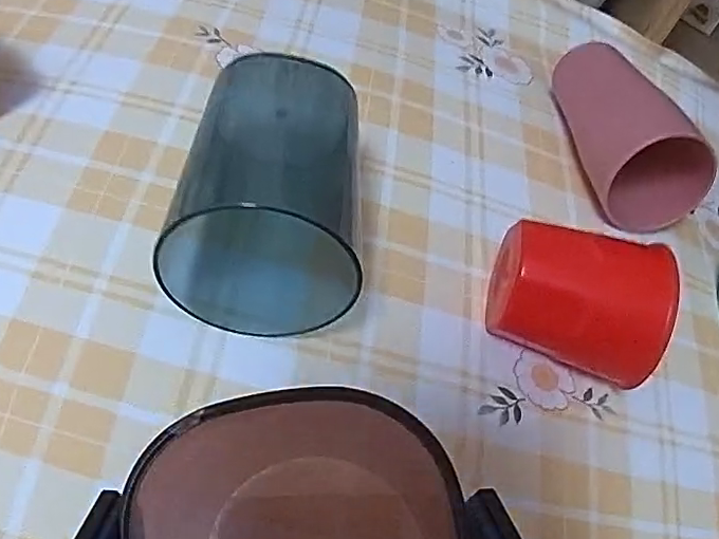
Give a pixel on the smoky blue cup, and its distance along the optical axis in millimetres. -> (261,200), 189 mm
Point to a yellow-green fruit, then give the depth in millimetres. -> I can't find the yellow-green fruit in this picture.
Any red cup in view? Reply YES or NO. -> YES
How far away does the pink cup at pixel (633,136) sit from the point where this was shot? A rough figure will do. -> 281 mm
